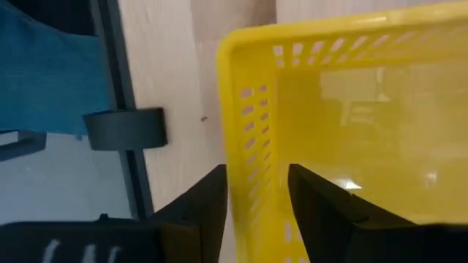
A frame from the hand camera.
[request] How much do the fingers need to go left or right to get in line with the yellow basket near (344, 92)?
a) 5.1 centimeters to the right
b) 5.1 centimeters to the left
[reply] a)
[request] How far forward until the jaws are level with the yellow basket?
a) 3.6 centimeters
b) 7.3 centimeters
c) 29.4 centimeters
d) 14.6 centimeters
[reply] a)
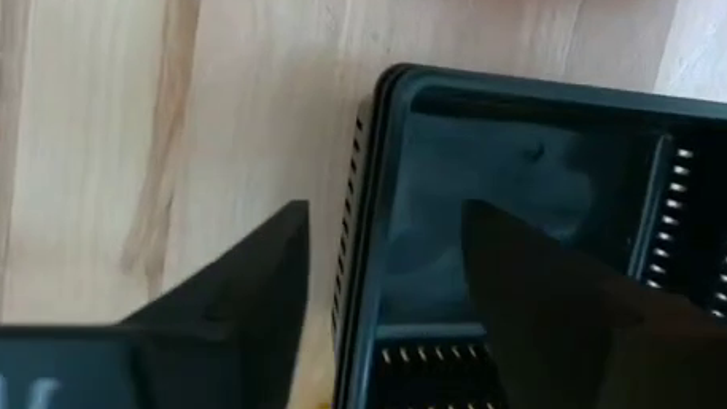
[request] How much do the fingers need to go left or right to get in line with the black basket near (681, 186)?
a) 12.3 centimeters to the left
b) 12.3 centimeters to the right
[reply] b)
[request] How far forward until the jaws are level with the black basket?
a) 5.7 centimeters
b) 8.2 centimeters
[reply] b)
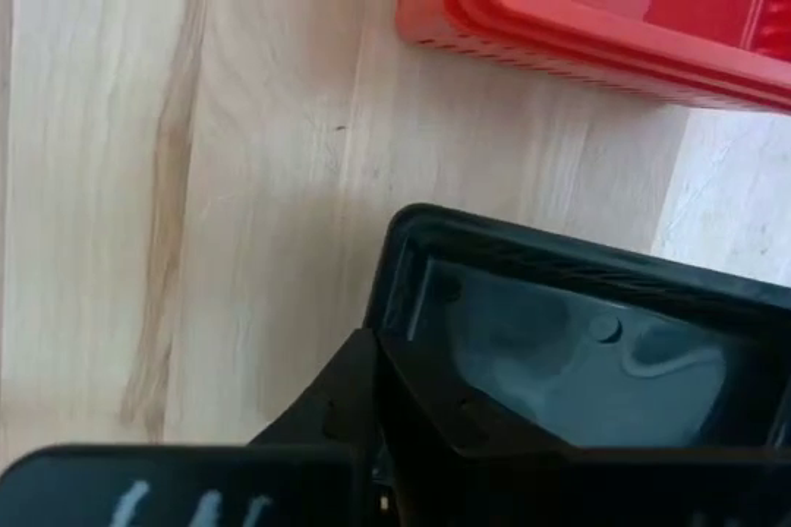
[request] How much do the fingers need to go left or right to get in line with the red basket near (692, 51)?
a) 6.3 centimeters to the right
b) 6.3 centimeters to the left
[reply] a)
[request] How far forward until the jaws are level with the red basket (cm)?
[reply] 0.7 centimeters
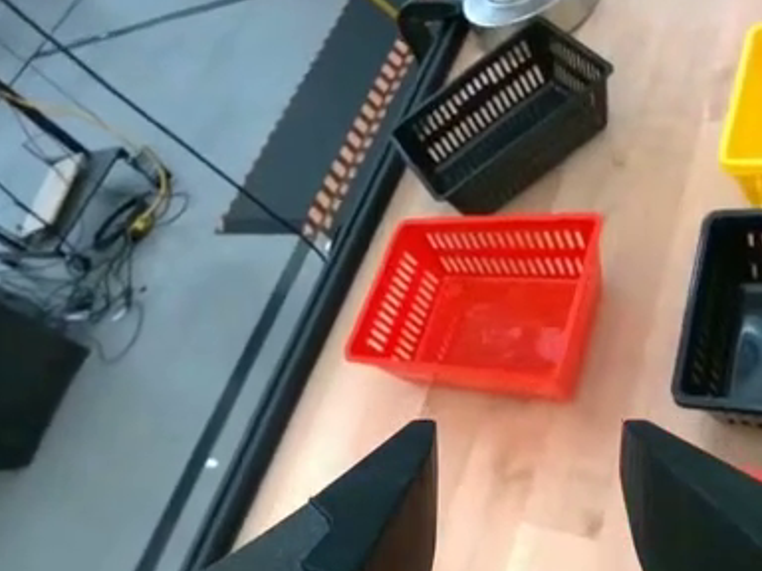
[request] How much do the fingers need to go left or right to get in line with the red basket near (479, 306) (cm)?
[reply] 0.5 centimeters to the left
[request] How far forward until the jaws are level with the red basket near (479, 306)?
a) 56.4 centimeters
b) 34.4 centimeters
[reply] b)
